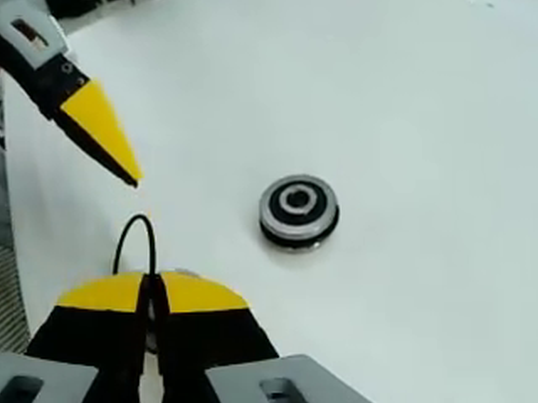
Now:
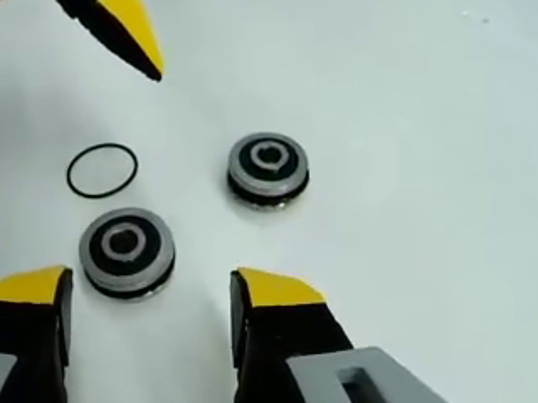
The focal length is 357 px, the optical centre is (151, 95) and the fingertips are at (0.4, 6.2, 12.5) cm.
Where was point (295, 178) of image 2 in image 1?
[325, 218]
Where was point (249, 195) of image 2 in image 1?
[283, 241]
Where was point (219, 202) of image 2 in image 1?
[255, 251]
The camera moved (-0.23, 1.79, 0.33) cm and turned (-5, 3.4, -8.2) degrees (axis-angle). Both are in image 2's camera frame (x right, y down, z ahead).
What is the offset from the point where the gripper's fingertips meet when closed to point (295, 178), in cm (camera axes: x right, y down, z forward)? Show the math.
Same point in image 1: (325, 218)
Lens distortion: too large to triangulate
Estimated depth: about 15.9 cm
Right of the camera: about 6.9 cm
Down from the camera: about 4.0 cm
From the fingertips = (right, down, depth) - fingertips = (6.9, 4.0, 15.9) - (0.4, 6.2, 12.5) = (6.5, -2.2, 3.4) cm
Between the fingers? no
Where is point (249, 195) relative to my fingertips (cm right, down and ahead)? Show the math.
Same point in image 1: (283, 241)
Lens distortion: too large to triangulate
Estimated depth: about 16.5 cm
Right of the camera: about 4.8 cm
Down from the camera: about 4.9 cm
From the fingertips = (right, down, depth) - fingertips = (4.8, 4.9, 16.5) - (0.4, 6.2, 12.5) = (4.4, -1.3, 4.0) cm
Between the fingers? no
